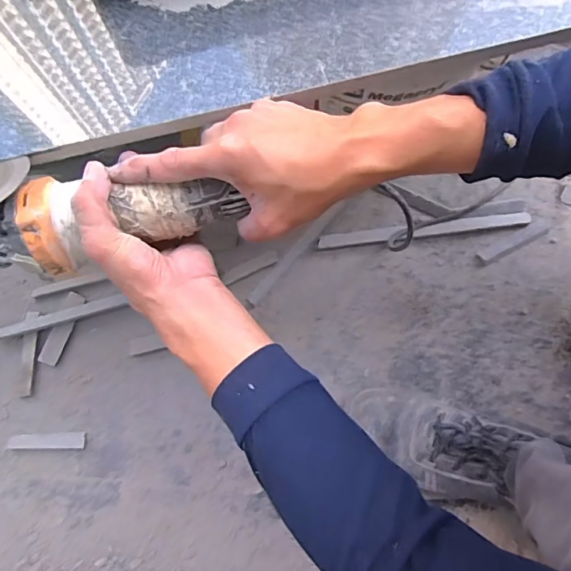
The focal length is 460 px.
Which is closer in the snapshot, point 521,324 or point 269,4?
point 269,4

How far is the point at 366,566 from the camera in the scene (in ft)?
0.939

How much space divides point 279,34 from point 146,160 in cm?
15.3

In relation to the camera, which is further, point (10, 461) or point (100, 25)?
point (10, 461)

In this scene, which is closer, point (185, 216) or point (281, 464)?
point (281, 464)

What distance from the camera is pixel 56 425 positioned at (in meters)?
0.640

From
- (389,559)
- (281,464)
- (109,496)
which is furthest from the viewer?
(109,496)

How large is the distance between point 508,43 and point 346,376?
0.433 m

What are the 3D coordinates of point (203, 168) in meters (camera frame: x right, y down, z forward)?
(-0.058, -0.083, 0.330)

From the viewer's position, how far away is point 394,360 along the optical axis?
2.137 ft

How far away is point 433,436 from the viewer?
0.557 meters

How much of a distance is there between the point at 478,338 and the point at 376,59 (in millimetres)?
435

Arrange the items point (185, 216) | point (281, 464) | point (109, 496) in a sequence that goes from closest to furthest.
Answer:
point (281, 464) → point (185, 216) → point (109, 496)

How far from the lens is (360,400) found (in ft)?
1.937

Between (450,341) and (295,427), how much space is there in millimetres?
400

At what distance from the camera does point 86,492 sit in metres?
0.621

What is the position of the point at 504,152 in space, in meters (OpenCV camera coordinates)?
(0.135, -0.083, 0.287)

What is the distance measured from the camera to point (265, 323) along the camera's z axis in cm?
66.1

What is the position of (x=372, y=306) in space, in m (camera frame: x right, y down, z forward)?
(0.126, 0.030, 0.672)

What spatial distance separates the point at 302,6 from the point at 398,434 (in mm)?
471

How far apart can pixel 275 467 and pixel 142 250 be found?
183 millimetres

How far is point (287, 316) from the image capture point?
2.193 ft

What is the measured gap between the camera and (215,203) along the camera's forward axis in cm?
35.6
